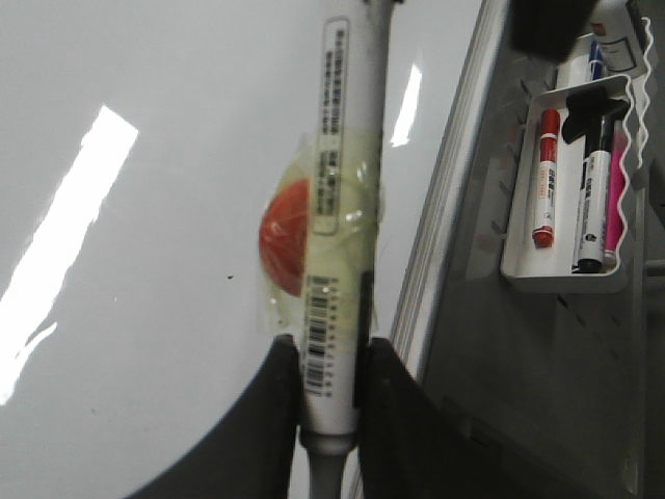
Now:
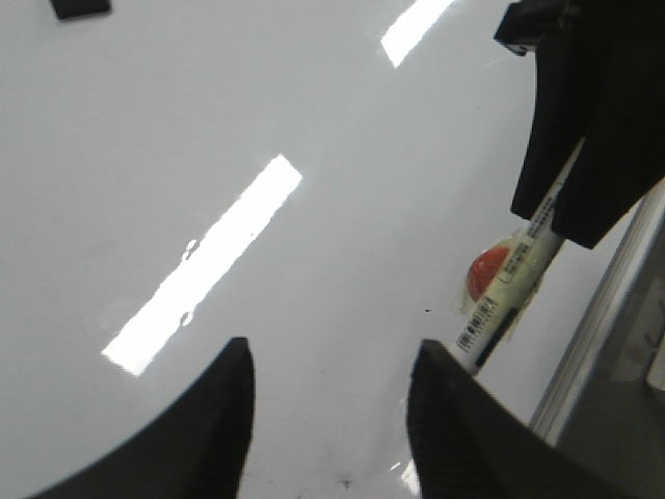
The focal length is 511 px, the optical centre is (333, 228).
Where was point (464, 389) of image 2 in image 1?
on the gripper
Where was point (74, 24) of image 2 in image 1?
out of view
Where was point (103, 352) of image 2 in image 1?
out of view
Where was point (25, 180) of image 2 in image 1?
out of view
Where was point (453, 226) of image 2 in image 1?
[244, 156]
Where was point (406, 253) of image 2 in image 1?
[188, 207]
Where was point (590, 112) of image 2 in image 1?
out of view
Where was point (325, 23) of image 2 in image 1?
out of view
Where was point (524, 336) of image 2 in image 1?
hidden
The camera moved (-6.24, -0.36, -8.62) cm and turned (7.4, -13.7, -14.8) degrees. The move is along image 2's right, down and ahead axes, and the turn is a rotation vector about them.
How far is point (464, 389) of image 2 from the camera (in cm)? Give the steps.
Same point in image 1: it moves with the camera, so can't triangulate
Depth by eye ≈ 9.0 cm
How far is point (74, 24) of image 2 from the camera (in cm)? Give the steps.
Same point in image 1: out of view, so can't triangulate
Depth by eye ≈ 48.2 cm
